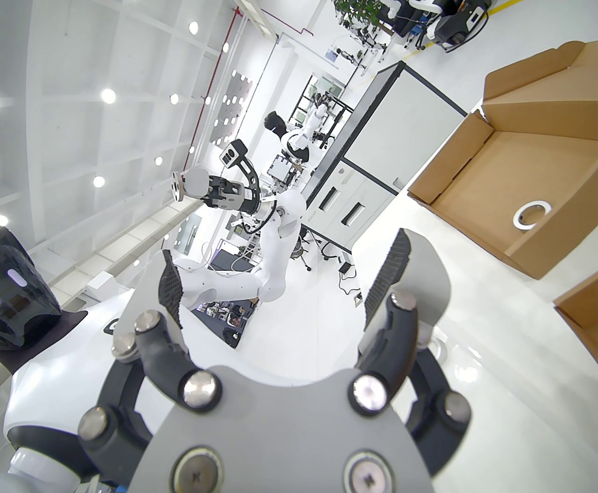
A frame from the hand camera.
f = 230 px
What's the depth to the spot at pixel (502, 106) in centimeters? 38 centimetres
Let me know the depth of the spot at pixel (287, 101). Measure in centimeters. 564 centimetres
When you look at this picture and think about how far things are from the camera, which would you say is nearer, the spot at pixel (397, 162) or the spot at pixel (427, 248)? The spot at pixel (427, 248)
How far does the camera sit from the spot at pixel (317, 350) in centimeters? 205 centimetres
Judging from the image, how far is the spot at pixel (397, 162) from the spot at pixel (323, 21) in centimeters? 581 centimetres
